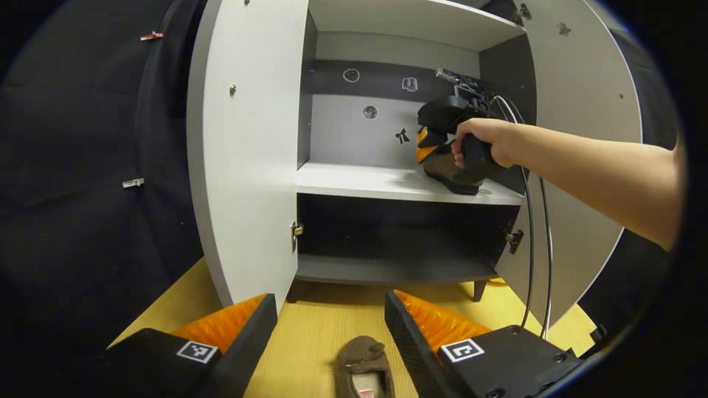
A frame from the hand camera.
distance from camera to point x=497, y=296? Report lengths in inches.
20.1 inches.
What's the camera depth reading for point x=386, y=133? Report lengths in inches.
23.9 inches.
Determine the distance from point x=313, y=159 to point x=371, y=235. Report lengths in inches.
10.9 inches.
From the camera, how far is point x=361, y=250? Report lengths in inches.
21.0 inches.
